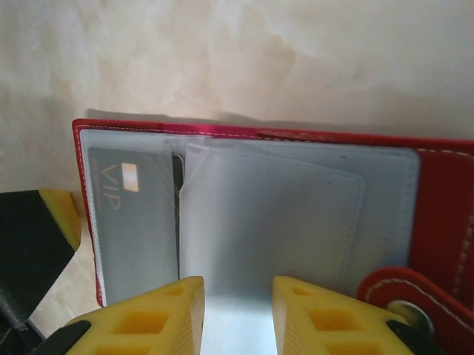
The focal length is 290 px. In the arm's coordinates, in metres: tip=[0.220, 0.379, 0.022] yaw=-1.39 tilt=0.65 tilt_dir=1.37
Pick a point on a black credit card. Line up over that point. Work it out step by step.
Black credit card: pixel (135, 191)
Going straight down, the gripper lands at: (254, 277)
Gap right in the picture ≈ -0.059 m
Gap up in the picture ≈ 0.023 m
Picture right, in the arm's axes = (cos(yaw), sin(yaw)) = (cos(-1.39), sin(-1.39)) = (0.180, -0.984)
Picture up, in the arm's axes = (-sin(yaw), cos(yaw)) = (0.984, 0.180)
Move = gap right × picture right + gap up × picture up = -0.059 × (0.180, -0.984) + 0.023 × (0.984, 0.180) = (0.012, 0.062) m
New position = tip + move = (0.220, 0.379) + (0.012, 0.062) = (0.232, 0.441) m
Distance to move = √(0.012² + 0.062²) = 0.063 m
Already lined up (within 0.02 m)? 0.063 ≥ 0.02, so no
